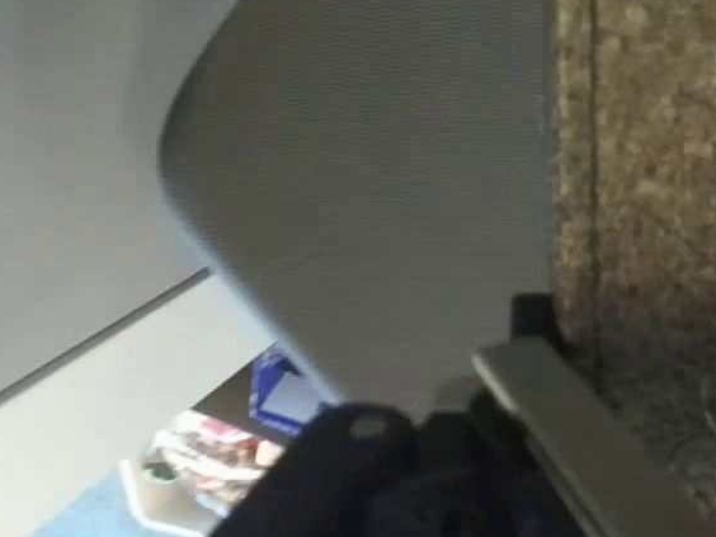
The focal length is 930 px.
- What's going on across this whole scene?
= A big grey panel with a rounded corner fills much of the view, with a speckled brown surface on the right and pale surfaces on the left. Dark gripper parts and a light-coloured bar reach in from the bottom. Near the lower left there is a blue and white item, a colourful jumble and a patch of light blue.
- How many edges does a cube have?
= A cube has twelve edges.
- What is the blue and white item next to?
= It is next to a jumble of colourful things.
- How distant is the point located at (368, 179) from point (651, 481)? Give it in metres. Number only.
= 0.268
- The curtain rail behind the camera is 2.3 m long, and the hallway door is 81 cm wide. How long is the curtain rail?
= 2.3 m
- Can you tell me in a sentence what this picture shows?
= A tilted, blurry close-up shows a large grey panel with a rounded corner, a speckled brown surface beside it, and a dark gripper in front.
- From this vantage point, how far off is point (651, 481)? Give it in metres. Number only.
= 0.094
